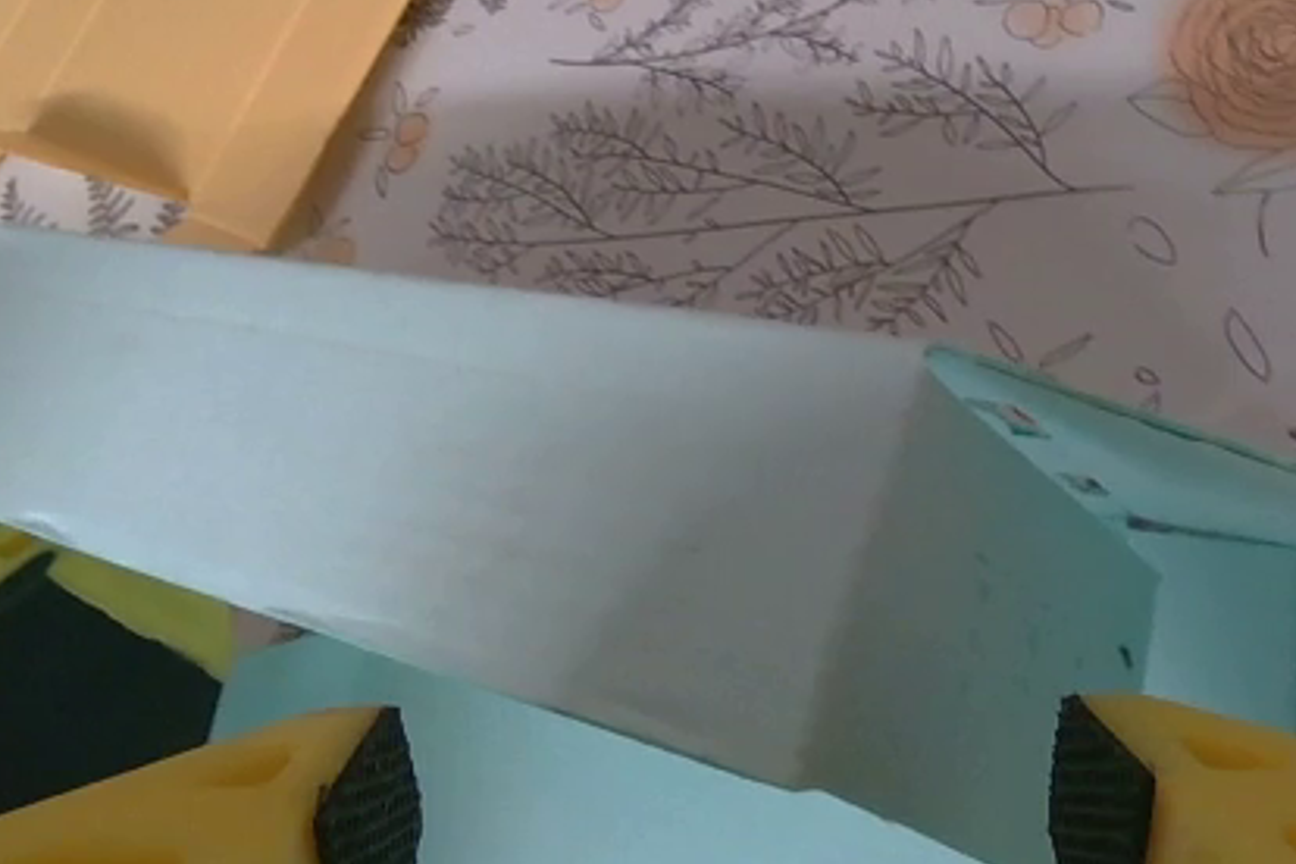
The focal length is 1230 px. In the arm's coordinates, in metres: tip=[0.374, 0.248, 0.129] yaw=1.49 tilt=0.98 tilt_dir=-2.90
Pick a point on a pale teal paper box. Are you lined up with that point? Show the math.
Pale teal paper box: pixel (828, 561)
Spot straight below the gripper: (754, 762)
Gap right in the image: about 0.007 m
Gap up in the image: about 0.016 m
Image right, in the arm's axes = (cos(yaw), sin(yaw)) = (cos(1.49), sin(1.49)) = (0.081, 0.997)
Image up, in the arm's axes = (-sin(yaw), cos(yaw)) = (-0.997, 0.081)
Move = gap right * image right + gap up * image up = 0.007 * (0.081, 0.997) + 0.016 * (-0.997, 0.081) = (-0.015, 0.008) m
New position = tip + move = (0.374, 0.248) + (-0.015, 0.008) = (0.359, 0.256) m
Distance to move = sqrt((-0.015)^2 + 0.008^2) = 0.017 m
Lined up (within 0.02 m)? 0.017 < 0.02, so yes
